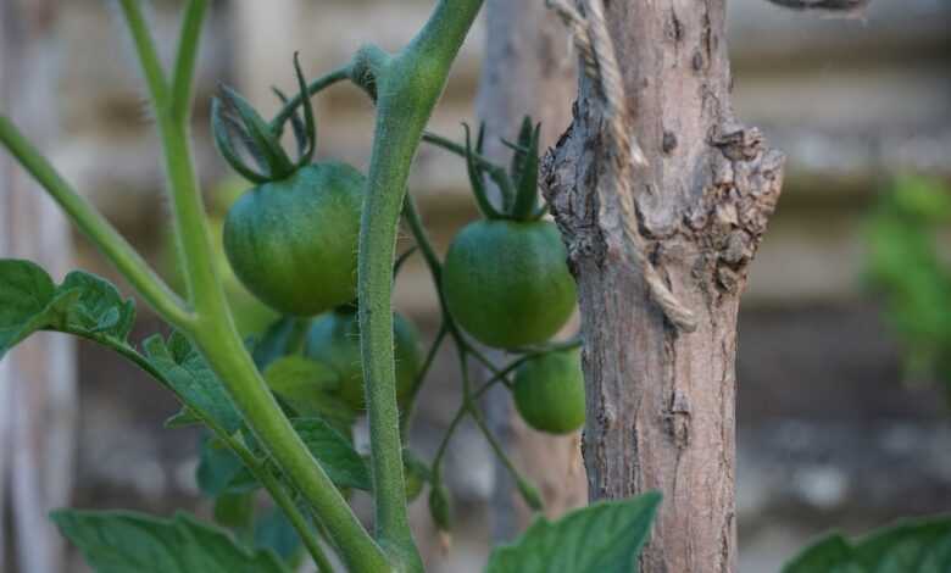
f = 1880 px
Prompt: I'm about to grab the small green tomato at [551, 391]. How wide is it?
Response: Roughly 2 centimetres.

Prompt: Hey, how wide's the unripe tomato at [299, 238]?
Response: Somewhere near 4 centimetres.

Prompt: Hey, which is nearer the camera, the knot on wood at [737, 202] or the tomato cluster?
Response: That would be the knot on wood.

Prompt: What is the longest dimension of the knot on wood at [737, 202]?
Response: Maybe 4 centimetres.

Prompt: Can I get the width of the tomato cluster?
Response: 11 centimetres or so.

